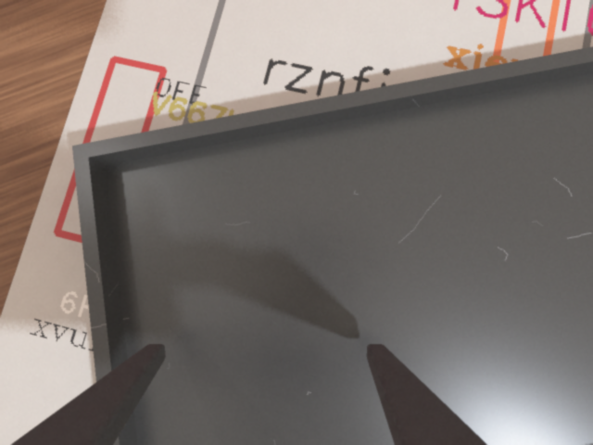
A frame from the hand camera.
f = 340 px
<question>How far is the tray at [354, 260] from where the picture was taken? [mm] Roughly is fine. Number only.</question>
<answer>122</answer>
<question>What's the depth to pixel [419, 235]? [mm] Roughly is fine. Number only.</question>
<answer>122</answer>
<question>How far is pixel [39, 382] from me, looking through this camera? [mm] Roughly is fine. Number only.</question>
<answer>123</answer>
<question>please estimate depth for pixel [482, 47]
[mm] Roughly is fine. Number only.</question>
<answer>133</answer>
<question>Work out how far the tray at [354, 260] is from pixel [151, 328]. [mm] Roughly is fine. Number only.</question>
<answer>76</answer>
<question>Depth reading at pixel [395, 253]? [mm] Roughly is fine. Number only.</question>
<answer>122</answer>
